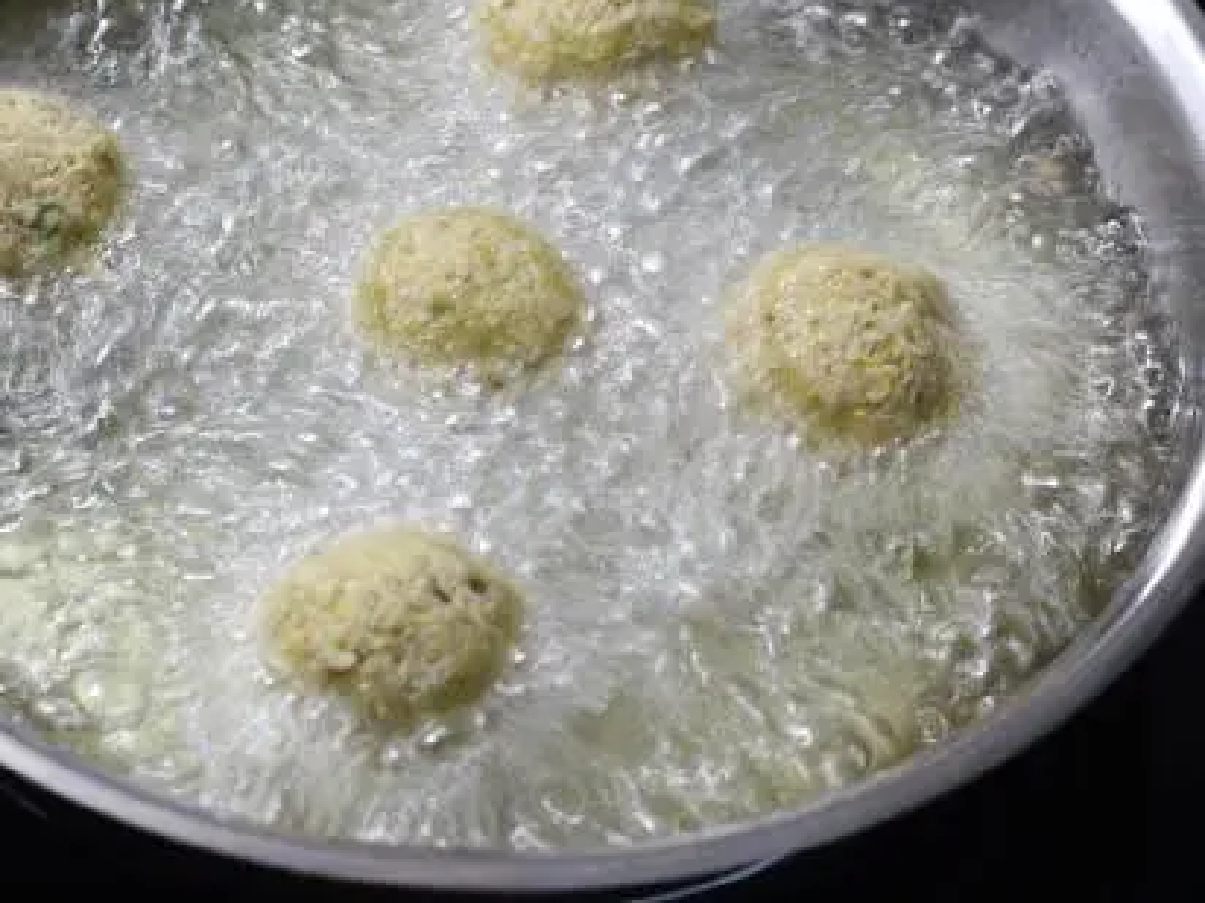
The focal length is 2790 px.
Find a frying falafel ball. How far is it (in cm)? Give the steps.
Pixel: (393, 623)
Edge pixels: (264, 618), (519, 629)
Size in the image = sqrt((519 - 264)^2 + (629 - 618)^2) = 255 px
Real size: about 4.2 cm
Distance = focal length * real size / size in the image = 2790 * 4.2 / 255 = 46.0 cm
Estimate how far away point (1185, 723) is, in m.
0.518
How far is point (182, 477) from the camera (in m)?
0.498
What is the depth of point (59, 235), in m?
0.517
